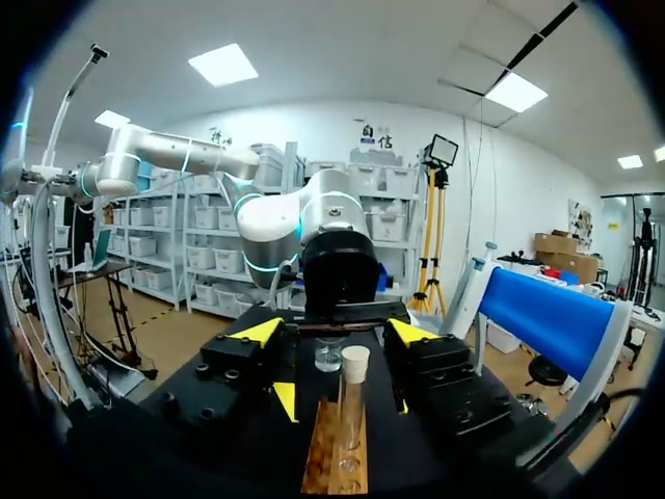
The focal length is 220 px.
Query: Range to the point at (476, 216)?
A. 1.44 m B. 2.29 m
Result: B
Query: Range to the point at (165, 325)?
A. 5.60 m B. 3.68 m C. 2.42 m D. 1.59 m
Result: D
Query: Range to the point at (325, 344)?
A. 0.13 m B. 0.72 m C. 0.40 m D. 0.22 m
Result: C
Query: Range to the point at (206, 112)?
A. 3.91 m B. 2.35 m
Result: B
